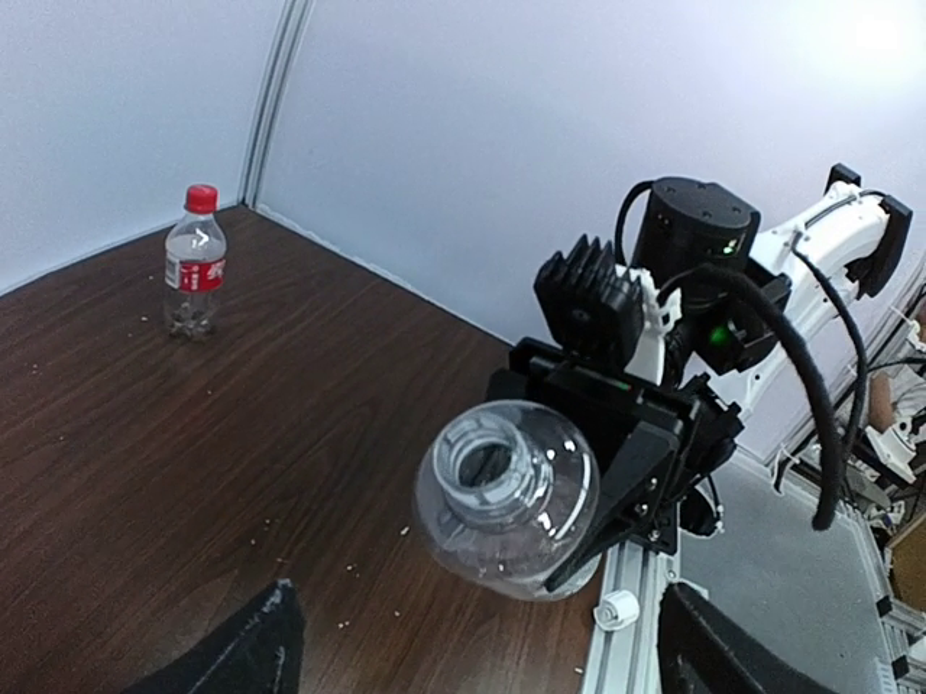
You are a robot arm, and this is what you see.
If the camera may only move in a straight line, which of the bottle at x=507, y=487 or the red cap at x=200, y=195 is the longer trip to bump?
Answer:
the red cap
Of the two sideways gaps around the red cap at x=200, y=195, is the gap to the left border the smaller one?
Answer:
yes
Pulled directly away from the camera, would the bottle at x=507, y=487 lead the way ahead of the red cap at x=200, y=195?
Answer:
no
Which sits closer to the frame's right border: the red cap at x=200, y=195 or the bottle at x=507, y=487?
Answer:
the bottle
